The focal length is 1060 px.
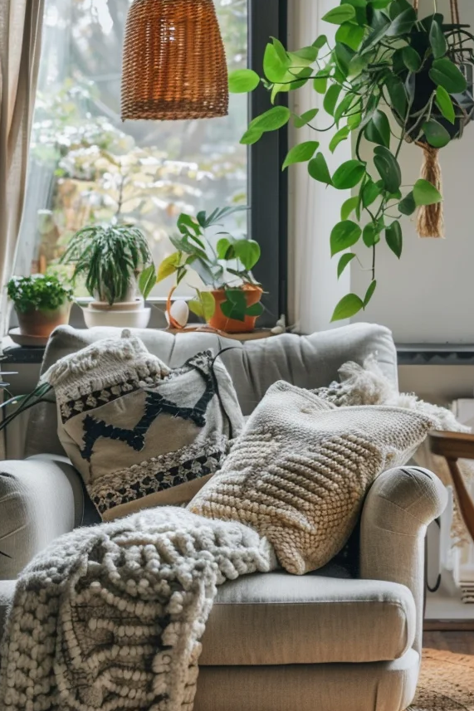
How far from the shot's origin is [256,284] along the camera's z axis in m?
3.10

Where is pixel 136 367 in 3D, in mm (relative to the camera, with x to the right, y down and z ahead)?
(-244, 28, 2568)

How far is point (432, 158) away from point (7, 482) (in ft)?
4.66

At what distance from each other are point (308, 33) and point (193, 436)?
135 cm

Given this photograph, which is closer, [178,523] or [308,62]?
[178,523]

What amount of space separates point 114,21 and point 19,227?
2.41 ft

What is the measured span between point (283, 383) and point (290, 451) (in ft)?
1.08

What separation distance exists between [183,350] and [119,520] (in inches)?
27.7

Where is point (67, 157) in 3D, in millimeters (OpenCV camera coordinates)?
(-533, -625, 3322)

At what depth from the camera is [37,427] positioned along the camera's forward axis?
2.69 meters

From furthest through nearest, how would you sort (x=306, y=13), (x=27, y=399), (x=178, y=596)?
(x=306, y=13)
(x=27, y=399)
(x=178, y=596)

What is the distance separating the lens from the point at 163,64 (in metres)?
2.74

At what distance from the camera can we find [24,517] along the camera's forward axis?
2203 mm

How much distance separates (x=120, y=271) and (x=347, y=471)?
1.14 m

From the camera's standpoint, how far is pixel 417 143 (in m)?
2.85

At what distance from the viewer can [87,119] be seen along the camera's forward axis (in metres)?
3.31

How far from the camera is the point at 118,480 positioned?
248 centimetres

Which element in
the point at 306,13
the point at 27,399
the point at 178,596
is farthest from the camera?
the point at 306,13

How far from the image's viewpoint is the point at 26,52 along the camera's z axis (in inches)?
119

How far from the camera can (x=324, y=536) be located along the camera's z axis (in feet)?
7.20

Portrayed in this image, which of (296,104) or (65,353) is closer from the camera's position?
(65,353)

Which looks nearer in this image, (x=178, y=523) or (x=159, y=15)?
(x=178, y=523)

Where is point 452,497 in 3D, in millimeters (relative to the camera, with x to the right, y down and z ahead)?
(596, 393, 2926)
